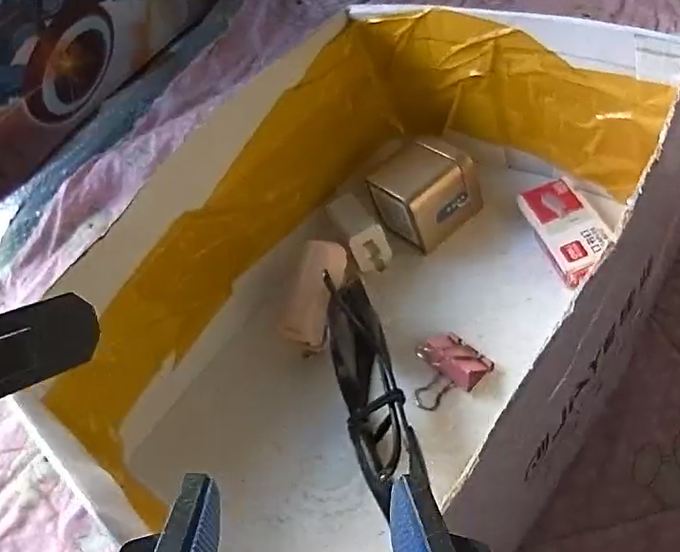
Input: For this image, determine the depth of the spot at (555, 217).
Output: 32.4 centimeters from the camera.
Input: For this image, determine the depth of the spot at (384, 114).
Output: 41.3 centimeters from the camera.
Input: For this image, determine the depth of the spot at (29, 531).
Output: 32.0 centimeters from the camera.
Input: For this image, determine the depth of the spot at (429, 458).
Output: 27.2 centimeters from the camera.
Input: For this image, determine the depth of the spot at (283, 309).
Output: 33.5 centimeters from the camera.
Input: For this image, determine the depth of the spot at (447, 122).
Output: 38.4 centimeters from the camera.
